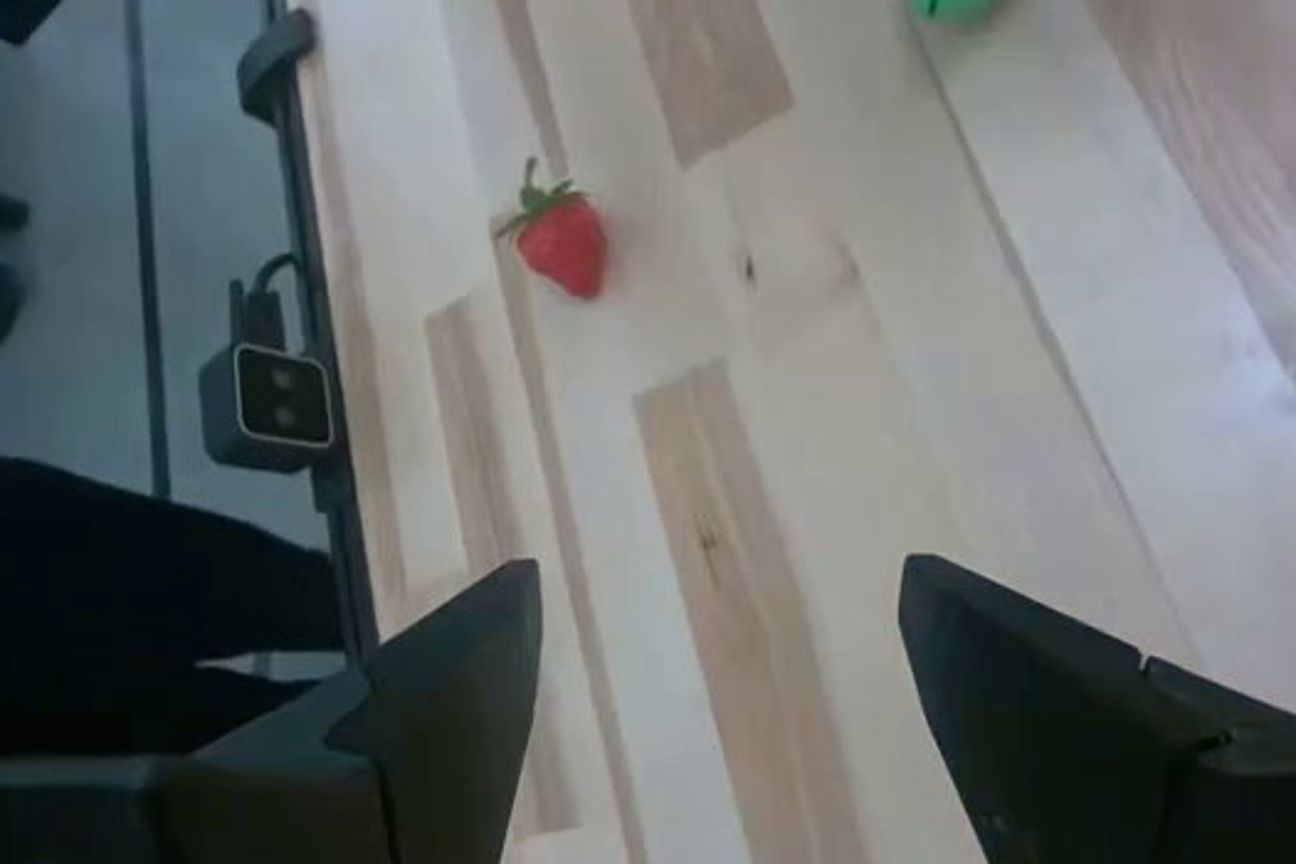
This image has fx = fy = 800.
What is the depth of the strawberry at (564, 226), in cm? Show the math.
True size ≈ 3.3 cm
Endpoints: (534, 272), (584, 196)
Apparent size = √((584 - 534)² + (272 - 196)²) = 91 px
Depth = focal length · true size / apparent size = 800 · 3.3 / 91 = 29.0 cm
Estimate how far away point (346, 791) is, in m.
0.053
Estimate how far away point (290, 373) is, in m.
0.344
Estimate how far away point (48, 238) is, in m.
2.233
